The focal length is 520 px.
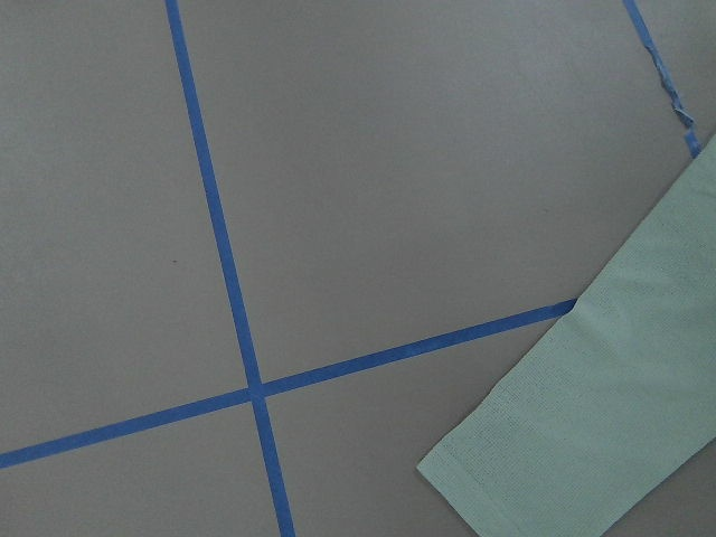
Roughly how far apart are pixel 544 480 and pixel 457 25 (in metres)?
0.381

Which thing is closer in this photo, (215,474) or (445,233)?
(215,474)

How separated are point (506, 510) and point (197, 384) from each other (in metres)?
0.241

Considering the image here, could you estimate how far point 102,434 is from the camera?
0.374 m

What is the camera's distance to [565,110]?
1.456 feet

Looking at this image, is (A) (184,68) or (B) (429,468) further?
(A) (184,68)

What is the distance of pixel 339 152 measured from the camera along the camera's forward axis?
42.9 cm

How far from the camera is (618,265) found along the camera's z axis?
1.355ft

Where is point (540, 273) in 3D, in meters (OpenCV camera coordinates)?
(0.144, 0.002, 0.411)

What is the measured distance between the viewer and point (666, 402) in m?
0.389

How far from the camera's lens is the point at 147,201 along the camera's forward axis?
41.4 centimetres

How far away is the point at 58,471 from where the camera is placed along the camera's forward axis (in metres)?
0.368

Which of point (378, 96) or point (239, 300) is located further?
point (378, 96)

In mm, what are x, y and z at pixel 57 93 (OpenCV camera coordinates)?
(-251, -149, 432)

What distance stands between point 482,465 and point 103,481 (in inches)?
10.64

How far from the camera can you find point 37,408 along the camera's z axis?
0.377m

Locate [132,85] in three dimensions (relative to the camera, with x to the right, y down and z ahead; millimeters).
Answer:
(-190, -156, 436)

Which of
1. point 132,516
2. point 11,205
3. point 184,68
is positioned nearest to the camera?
point 132,516

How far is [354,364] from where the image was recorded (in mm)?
391

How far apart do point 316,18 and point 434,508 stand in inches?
16.16

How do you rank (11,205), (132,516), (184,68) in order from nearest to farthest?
(132,516)
(11,205)
(184,68)

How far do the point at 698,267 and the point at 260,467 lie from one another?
0.372 meters

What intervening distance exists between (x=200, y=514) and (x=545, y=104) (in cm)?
42.1
